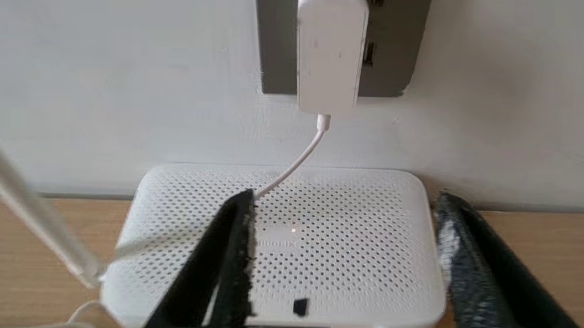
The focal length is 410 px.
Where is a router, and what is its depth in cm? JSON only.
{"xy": [342, 240], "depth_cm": 28.1}
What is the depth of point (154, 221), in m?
0.285
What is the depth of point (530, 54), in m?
0.242
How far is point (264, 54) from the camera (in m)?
0.230
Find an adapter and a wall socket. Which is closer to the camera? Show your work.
Adapter: at (328, 46), depth ≈ 18.1 cm
Wall socket: at (396, 44), depth ≈ 22.5 cm
Depths: 18.1 < 22.5
Closer: adapter
